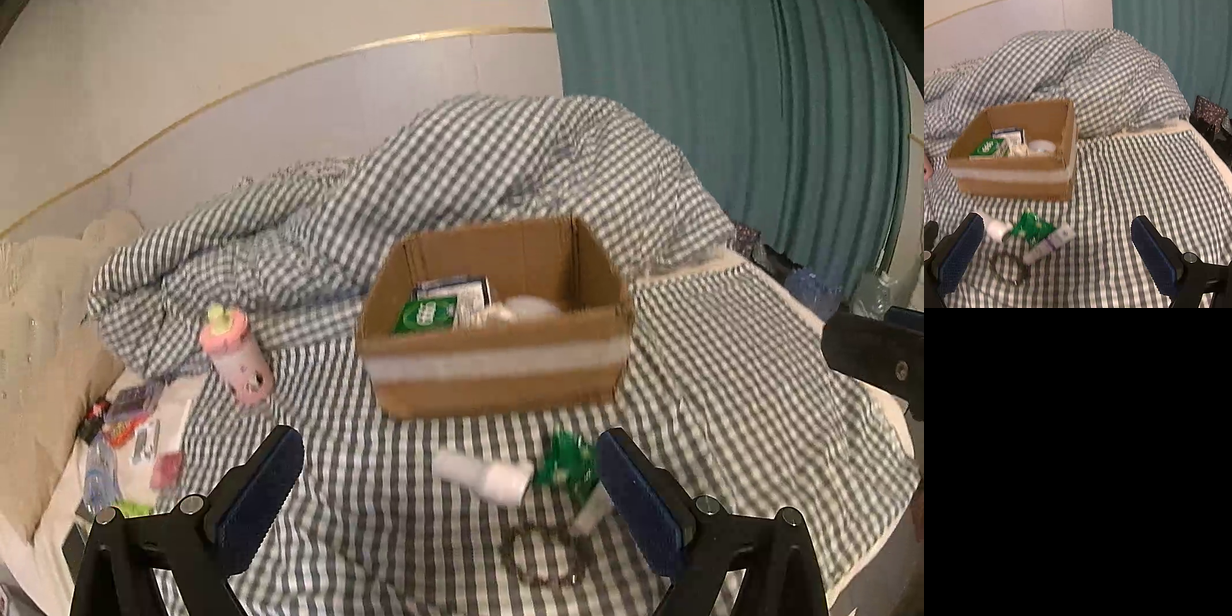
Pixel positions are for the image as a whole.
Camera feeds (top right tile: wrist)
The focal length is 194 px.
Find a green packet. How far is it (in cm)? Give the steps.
Location: (1031, 229)
Edge pixels: (1016, 221), (1045, 238)
Size in the image = sqrt((1045 - 1016)**2 + (238 - 221)**2) = 34 px
True size ~ 6.4 cm
Depth = focal length * true size / size in the image = 194 * 6.4 / 34 = 36.5 cm
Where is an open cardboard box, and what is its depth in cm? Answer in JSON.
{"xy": [1014, 186], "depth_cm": 38.8}
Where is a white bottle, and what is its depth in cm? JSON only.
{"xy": [997, 229], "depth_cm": 34.9}
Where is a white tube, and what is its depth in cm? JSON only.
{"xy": [1050, 244], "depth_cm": 34.3}
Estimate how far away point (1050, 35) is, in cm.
49.3
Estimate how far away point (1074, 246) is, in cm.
34.2
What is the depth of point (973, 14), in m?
0.94
